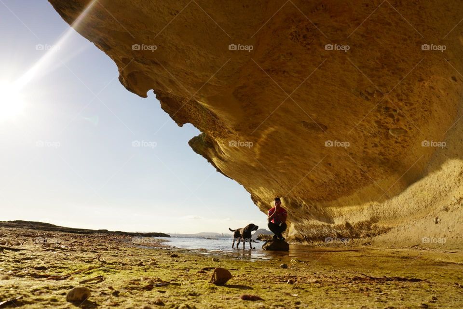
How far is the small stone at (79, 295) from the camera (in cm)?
180.8
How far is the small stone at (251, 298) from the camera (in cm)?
202.7
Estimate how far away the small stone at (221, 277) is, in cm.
253.7
